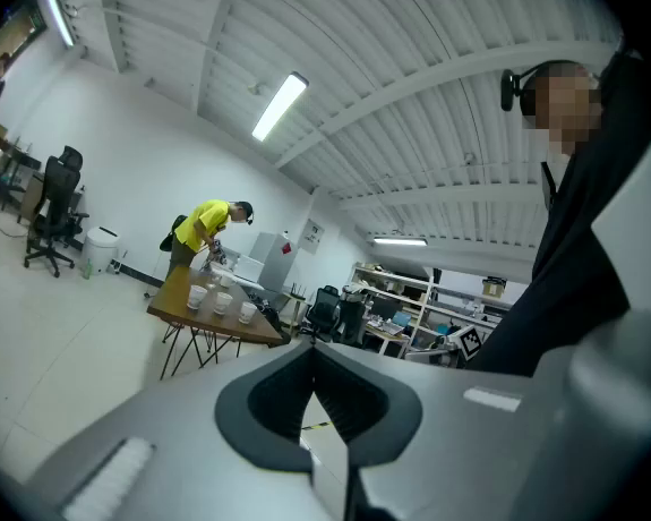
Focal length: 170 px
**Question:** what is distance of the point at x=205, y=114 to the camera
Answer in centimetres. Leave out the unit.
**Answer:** 184.2

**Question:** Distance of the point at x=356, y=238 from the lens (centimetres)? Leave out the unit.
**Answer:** 437.8

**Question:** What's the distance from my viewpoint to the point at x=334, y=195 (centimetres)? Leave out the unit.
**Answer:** 351.9

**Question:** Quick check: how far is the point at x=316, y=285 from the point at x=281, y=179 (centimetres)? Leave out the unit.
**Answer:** 228.5

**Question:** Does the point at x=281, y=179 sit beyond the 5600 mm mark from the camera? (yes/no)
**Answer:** No

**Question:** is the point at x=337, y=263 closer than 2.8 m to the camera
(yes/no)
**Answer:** No

